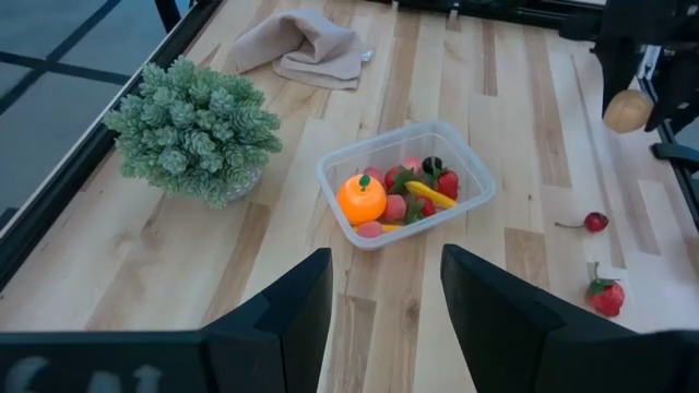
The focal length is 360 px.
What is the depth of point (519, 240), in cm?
40.0
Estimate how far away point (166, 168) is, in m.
0.30
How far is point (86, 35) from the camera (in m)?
2.04
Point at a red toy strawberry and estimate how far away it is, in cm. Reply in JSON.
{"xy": [605, 295], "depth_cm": 34.1}
